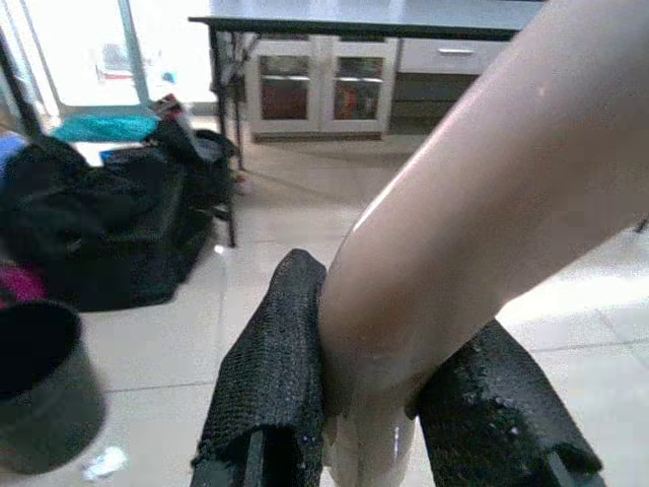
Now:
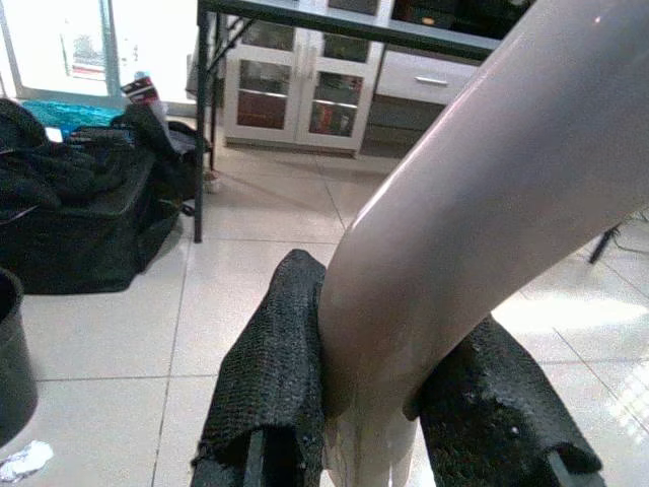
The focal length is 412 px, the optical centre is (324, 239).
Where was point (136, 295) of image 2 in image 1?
[180, 306]
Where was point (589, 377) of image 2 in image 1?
[631, 359]
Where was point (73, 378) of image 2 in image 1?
[134, 388]
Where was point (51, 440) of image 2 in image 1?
[122, 445]
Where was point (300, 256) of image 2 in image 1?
on the gripper
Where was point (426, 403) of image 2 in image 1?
on the gripper
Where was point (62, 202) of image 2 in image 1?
[107, 230]
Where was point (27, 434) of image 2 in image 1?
[103, 440]
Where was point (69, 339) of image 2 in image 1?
[127, 352]
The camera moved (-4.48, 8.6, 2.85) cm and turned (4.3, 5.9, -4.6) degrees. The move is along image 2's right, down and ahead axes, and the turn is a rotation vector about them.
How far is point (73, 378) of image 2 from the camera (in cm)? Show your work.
In image 1: (134, 388)
Lens distortion: small
Without the rotation = (134, 388) rotated by (-4.3, -5.9, 4.6) degrees = (59, 415)
Shift in y = 415 − 378 = 37 px
Pixels from centre = 415 − 239 = 176 px
Depth = (focal length × move down − pixels from centre × move ahead) ÷ shift = (412 × 8.6 − 176 × 2.85) ÷ 37 = (3543.2 − 501.6) ÷ 37 = 3041.6 ÷ 37 = 82.2 cm
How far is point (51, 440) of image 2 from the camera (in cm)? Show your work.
In image 1: (122, 445)
Lens distortion: small
Without the rotation = (122, 445) rotated by (-4.3, -5.9, 4.6) degrees = (37, 479)
Shift in y = 479 − 440 = 39 px
Pixels from centre = 479 − 239 = 240 px
Depth = (focal length × move down − pixels from centre × move ahead) ÷ shift = (412 × 8.6 − 240 × 2.85) ÷ 39 = (3543.2 − 684) ÷ 39 = 2859.2 ÷ 39 = 73.3 cm
